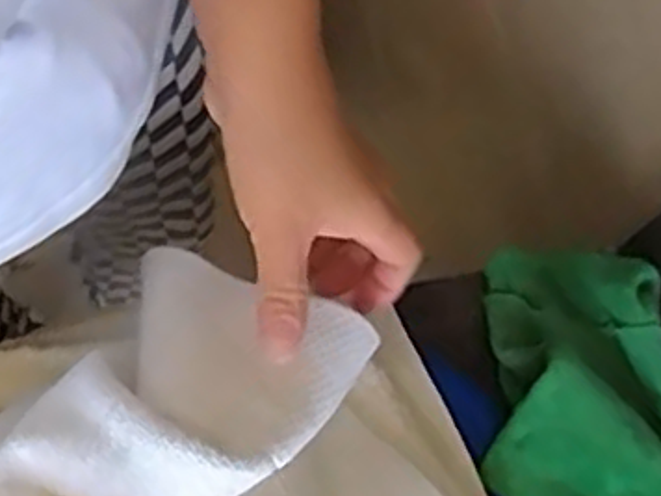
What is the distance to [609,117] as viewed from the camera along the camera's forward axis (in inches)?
22.97

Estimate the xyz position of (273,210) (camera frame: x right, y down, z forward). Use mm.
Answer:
(-23, -14, 402)

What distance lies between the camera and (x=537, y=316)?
0.537 m

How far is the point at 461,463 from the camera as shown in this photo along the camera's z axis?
1.646ft

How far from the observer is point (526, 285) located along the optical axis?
543 mm

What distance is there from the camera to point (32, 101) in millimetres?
346

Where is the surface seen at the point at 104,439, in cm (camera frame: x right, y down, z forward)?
(-8.6, 7.2, 38.8)

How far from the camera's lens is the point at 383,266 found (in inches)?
17.96

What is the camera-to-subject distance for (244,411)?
1.313 ft

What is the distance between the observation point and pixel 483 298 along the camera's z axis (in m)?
0.552

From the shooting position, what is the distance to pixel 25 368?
47.6cm

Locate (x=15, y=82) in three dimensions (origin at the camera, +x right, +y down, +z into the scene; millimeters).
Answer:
(-104, -54, 338)
